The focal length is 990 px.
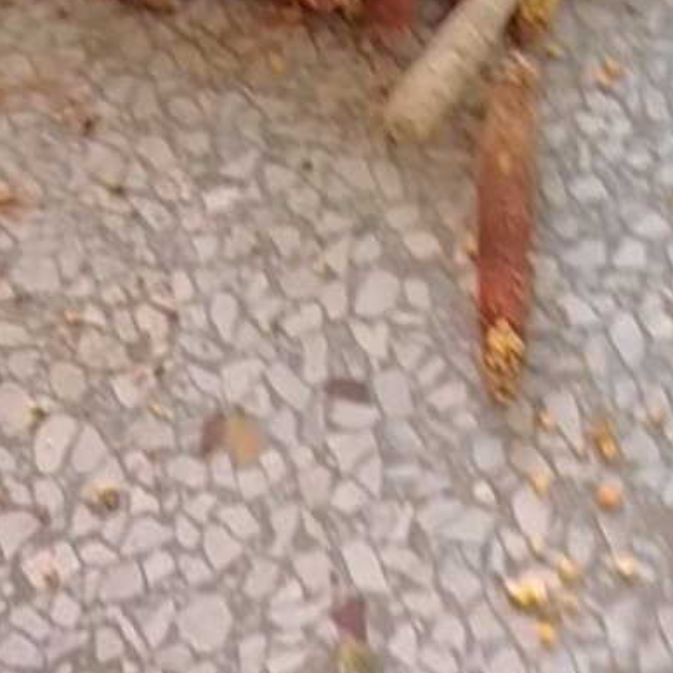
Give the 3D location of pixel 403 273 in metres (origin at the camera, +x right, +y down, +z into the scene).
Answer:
(0.036, -0.035, 0.541)

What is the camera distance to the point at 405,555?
491mm

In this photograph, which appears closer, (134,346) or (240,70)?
(134,346)

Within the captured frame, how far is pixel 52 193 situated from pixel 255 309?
0.133 m

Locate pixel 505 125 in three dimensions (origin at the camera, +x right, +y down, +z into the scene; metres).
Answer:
(0.094, -0.117, 0.546)

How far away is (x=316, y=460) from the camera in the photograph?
0.503 meters

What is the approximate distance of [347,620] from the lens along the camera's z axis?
1.573 ft

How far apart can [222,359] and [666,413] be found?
23.2 cm

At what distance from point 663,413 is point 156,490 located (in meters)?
0.262

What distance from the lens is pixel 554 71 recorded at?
59.4 cm

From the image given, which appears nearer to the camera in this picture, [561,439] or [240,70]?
[561,439]

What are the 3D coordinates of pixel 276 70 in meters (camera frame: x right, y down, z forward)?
(-0.036, -0.160, 0.582)

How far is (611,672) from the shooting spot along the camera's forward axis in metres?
0.483

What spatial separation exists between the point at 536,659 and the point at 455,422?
116mm

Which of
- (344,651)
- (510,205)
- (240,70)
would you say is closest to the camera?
(344,651)

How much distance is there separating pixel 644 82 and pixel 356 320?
236mm

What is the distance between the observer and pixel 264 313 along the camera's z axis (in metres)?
0.526

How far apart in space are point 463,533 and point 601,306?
0.480 feet

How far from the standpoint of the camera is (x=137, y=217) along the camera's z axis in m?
0.540

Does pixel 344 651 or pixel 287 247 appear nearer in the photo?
pixel 344 651

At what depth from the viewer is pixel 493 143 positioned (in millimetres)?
546

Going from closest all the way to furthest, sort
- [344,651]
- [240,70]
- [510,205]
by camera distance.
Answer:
[344,651]
[510,205]
[240,70]

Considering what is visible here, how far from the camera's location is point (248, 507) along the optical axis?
0.491 meters
